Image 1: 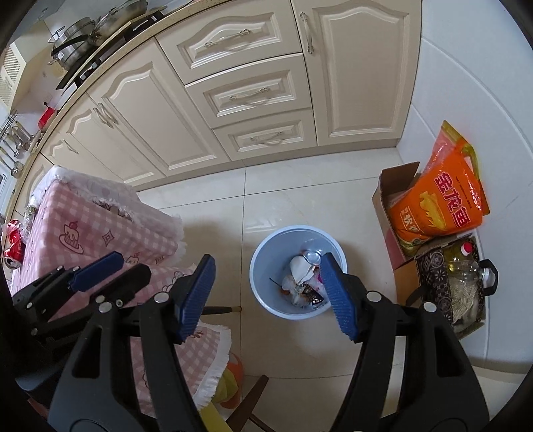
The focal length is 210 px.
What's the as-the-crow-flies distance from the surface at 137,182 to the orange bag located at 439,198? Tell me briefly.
Estimated: 1459 mm.

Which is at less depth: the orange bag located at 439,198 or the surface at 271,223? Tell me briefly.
The orange bag located at 439,198.

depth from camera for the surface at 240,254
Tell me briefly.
836 mm.

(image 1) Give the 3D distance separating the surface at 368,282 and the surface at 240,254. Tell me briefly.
~521 mm

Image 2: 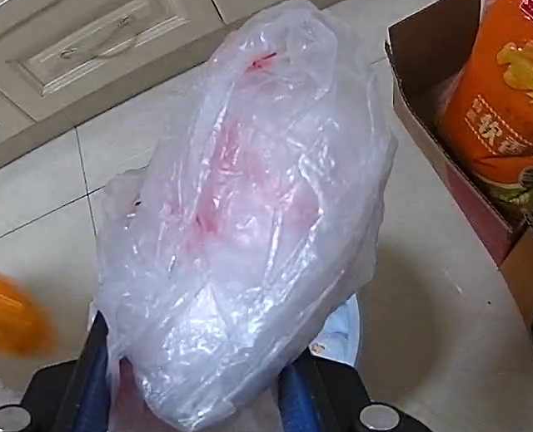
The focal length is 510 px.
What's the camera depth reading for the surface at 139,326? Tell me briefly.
Looks like 97 mm.

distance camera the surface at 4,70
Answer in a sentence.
I'd estimate 775 mm.

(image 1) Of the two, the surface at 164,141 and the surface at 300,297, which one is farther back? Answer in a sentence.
The surface at 164,141 is further.

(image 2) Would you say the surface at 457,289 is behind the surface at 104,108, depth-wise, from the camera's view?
no

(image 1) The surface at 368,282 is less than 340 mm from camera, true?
no

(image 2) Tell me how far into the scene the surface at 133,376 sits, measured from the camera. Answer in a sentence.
It's 99 mm away.

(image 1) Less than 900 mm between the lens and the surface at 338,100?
yes

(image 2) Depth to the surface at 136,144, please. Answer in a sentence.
It's 940 mm away.

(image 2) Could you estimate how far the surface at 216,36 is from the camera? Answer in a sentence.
The depth is 896 mm.

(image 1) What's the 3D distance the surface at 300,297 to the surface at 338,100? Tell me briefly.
Estimated: 716 mm.

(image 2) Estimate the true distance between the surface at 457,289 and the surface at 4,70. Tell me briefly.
Estimated: 812 mm.

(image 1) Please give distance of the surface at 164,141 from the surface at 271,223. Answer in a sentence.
It comes to 605 mm.

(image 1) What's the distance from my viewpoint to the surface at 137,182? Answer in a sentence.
I'd estimate 1090 mm.

